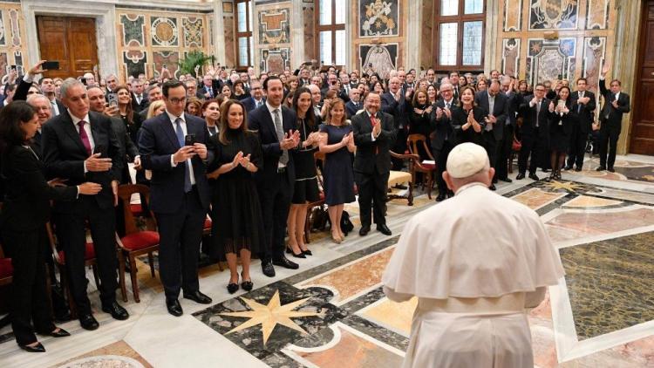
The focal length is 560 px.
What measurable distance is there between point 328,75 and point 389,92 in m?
3.11

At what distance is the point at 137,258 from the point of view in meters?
5.54

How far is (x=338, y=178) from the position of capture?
18.6 ft

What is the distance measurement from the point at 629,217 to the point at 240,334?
17.2 feet

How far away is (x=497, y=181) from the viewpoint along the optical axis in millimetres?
8758

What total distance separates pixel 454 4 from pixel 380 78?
7.94ft

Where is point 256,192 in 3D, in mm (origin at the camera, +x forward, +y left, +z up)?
(4613, 583, -69)

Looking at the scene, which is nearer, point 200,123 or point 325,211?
point 200,123

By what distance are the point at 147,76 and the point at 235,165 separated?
13634 millimetres

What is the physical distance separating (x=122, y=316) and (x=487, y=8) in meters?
10.4

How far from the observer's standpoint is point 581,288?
4746 millimetres

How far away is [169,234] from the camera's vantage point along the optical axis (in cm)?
414

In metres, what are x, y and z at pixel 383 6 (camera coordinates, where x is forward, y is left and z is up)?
(13.63, -1.38, 4.36)

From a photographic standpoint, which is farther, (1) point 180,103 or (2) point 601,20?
(2) point 601,20

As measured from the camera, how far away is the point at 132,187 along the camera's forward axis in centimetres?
459

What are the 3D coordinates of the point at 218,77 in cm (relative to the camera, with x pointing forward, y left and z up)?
(1277, 250, 246)

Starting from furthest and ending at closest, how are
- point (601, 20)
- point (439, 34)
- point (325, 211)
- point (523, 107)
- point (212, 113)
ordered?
point (439, 34), point (601, 20), point (523, 107), point (325, 211), point (212, 113)

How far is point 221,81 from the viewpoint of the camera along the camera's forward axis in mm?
12242

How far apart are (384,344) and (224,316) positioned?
1.25 meters

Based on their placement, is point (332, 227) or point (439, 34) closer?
point (332, 227)

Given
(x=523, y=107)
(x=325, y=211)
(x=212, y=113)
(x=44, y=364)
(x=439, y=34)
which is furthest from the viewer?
(x=439, y=34)

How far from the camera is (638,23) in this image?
10.2 meters

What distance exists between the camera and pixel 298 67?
1559cm
